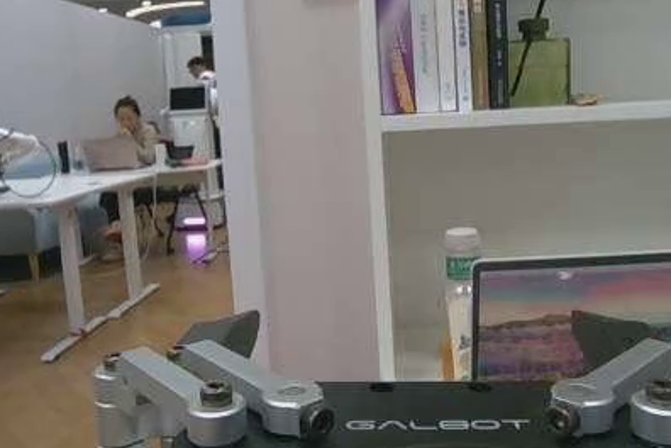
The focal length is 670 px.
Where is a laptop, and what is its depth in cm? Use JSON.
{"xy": [105, 153], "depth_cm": 437.1}
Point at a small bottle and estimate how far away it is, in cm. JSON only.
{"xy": [460, 241], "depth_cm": 80.0}
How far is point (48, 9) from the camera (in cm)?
510.3
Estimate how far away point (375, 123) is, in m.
0.80
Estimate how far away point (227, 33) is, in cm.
103.1
